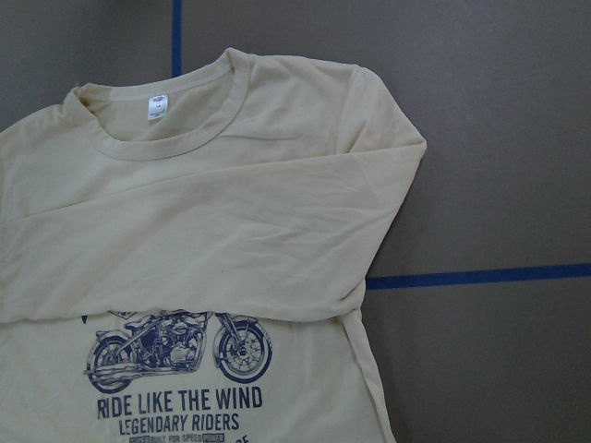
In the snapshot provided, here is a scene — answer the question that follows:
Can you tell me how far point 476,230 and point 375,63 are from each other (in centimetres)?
17.2

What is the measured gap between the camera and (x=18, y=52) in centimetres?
47.3

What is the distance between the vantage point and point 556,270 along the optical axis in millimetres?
327

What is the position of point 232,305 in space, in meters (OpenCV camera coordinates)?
(-0.055, 0.074, 0.366)

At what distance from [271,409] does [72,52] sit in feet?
1.364

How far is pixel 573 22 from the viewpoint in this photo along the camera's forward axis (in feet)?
1.169

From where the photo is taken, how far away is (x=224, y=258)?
0.375 metres

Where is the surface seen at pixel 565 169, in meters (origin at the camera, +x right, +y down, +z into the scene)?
(0.214, -0.040, 0.338)

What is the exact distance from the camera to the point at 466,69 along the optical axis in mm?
368

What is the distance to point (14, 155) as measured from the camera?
44.6cm

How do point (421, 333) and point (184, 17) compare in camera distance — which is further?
point (184, 17)

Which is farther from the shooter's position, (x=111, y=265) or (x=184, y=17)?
(x=184, y=17)

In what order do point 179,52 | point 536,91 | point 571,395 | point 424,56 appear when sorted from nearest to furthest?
point 571,395 < point 536,91 < point 424,56 < point 179,52

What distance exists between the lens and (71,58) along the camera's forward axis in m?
0.456

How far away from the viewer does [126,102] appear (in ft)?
1.416

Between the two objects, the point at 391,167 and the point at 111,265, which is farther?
the point at 111,265

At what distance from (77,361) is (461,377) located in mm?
332

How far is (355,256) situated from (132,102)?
10.79 inches

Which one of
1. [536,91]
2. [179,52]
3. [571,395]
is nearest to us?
[571,395]

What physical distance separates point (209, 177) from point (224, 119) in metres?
0.059

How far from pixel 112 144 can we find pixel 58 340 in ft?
0.633

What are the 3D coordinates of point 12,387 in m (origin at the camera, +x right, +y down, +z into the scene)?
(-0.268, 0.158, 0.400)

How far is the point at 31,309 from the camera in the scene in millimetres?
408
